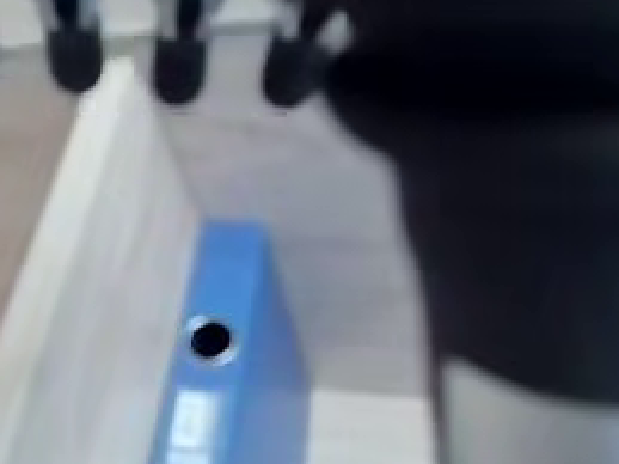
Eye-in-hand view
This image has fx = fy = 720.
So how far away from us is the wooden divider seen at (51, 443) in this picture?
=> around 22.6cm
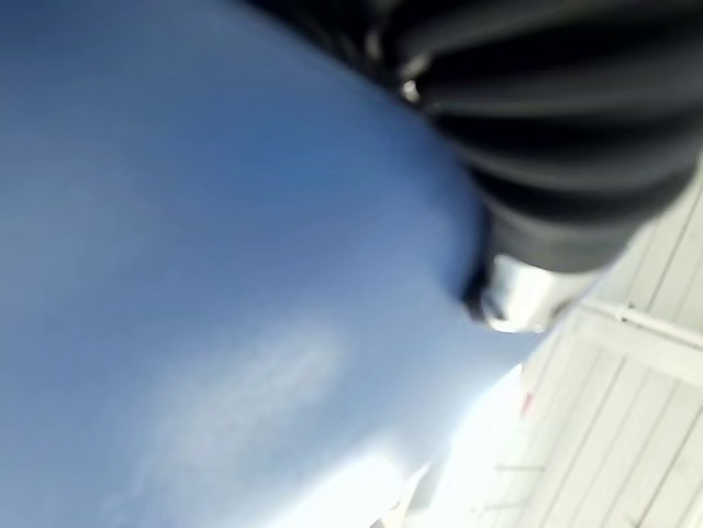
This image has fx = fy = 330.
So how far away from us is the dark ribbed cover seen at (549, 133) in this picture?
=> around 4.8cm
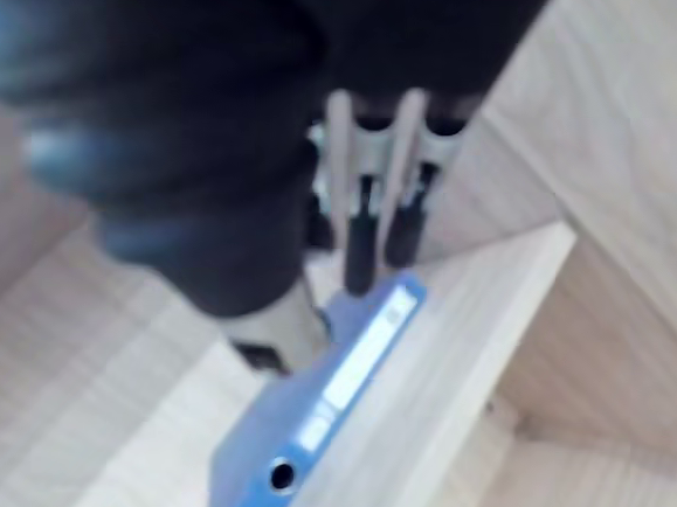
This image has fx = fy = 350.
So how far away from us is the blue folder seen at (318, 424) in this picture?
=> around 31.6cm
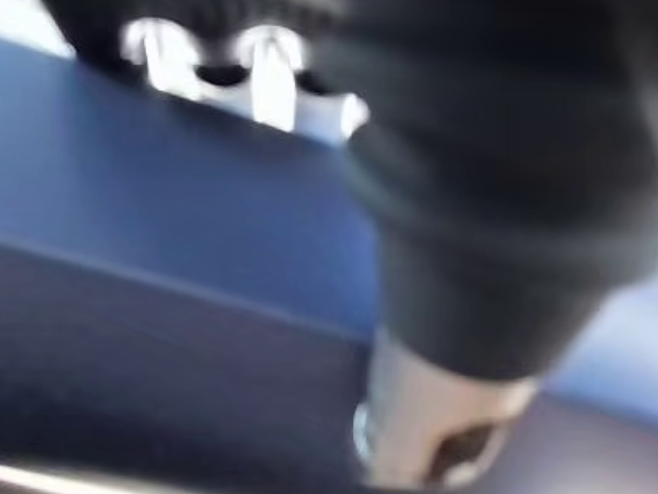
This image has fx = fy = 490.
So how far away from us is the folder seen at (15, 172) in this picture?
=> around 7.2cm
